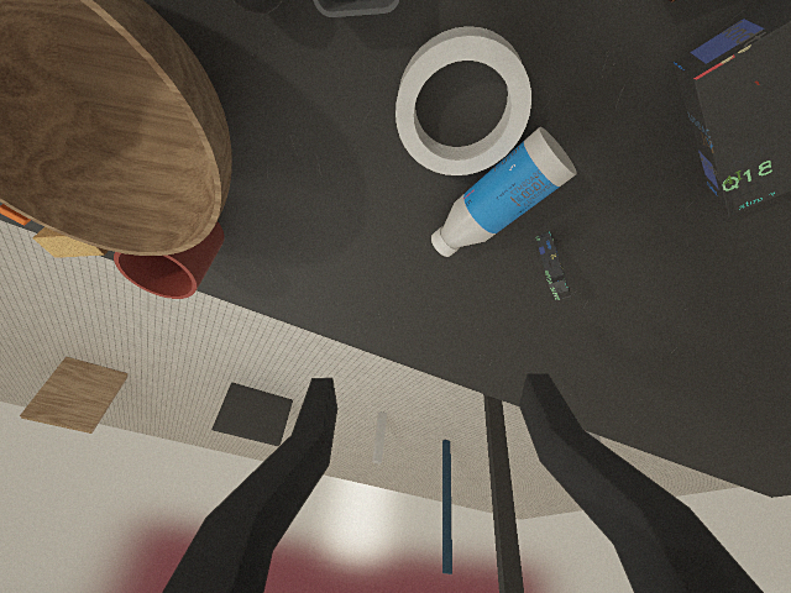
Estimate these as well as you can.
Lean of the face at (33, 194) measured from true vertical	10 degrees
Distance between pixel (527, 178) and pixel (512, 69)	8.0 centimetres
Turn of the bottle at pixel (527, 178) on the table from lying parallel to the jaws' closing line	51 degrees
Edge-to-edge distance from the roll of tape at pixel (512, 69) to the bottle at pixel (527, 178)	0.4 centimetres
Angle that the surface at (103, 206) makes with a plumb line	18 degrees
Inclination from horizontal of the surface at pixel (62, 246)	0 degrees
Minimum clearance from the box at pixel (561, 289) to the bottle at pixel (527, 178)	5.7 centimetres
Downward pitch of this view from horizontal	40 degrees
